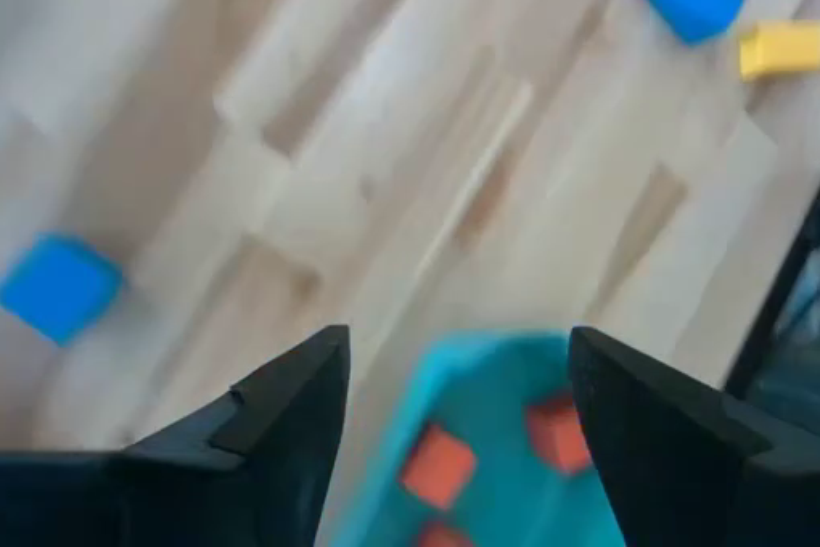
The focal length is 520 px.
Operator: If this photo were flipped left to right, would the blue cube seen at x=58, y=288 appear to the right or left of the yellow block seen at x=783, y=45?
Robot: right
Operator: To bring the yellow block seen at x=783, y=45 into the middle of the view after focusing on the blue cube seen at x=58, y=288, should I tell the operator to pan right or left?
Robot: right
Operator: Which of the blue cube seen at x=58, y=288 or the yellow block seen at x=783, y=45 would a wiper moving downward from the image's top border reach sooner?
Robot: the yellow block
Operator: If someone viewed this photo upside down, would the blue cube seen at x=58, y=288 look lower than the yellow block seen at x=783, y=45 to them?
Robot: no
